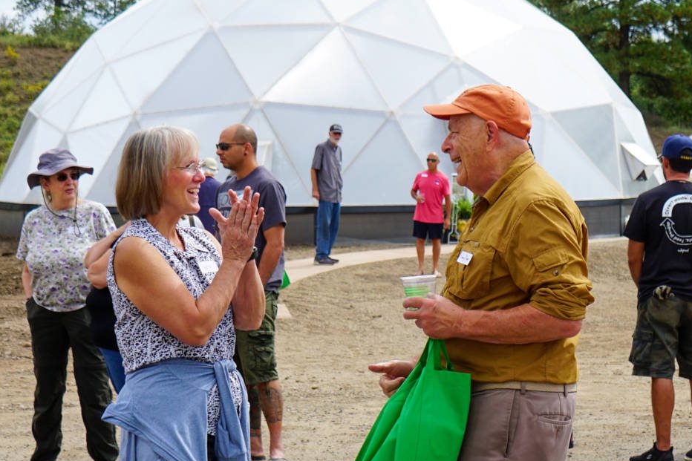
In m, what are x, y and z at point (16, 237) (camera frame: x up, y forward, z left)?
(-0.17, 23.66, 5.90)

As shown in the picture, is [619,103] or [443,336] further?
[619,103]

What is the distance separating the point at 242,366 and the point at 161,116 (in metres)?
15.0

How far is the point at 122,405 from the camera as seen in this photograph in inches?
142

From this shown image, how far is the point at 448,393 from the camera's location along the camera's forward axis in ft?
10.8

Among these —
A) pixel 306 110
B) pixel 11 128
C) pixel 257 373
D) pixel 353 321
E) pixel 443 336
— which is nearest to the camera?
pixel 443 336

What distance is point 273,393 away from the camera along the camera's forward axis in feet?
24.2

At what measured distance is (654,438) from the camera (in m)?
8.13

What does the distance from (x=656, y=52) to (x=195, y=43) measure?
74.4 ft

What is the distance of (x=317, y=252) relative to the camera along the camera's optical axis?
61.1 ft

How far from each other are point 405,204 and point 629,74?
73.7ft

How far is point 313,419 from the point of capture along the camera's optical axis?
368 inches

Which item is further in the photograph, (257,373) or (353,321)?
(353,321)

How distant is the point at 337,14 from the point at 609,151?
18.7 ft

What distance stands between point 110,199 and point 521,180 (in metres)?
18.4

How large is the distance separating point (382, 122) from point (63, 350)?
15.2m

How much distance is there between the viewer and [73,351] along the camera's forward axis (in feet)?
23.2

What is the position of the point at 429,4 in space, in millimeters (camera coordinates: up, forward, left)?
(4217, 23862, -1588)

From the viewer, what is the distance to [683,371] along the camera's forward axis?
289 inches

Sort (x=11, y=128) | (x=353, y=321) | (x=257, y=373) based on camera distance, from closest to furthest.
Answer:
(x=257, y=373) < (x=353, y=321) < (x=11, y=128)

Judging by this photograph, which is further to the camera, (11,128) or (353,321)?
(11,128)

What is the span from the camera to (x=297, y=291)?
15.6 m

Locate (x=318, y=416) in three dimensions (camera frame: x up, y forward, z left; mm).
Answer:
(-1409, 9515, 213)
